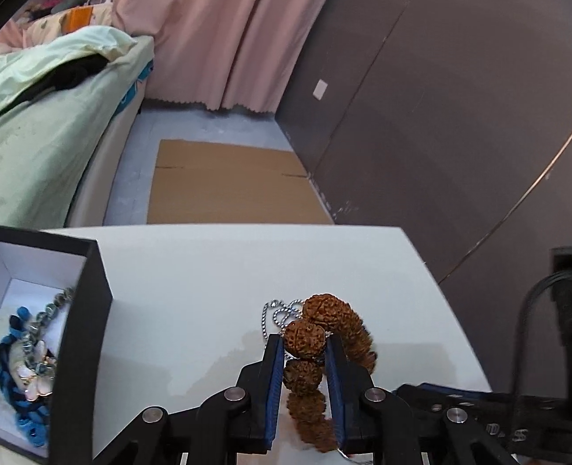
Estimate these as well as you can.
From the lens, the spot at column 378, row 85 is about 0.824 m away.
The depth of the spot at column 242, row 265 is 0.214 m.
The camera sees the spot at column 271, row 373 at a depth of 0.084 m.
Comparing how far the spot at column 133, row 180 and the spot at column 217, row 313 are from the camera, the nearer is the spot at column 217, row 313.
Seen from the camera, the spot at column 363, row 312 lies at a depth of 0.218 m.
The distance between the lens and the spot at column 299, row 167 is 1.278 m.
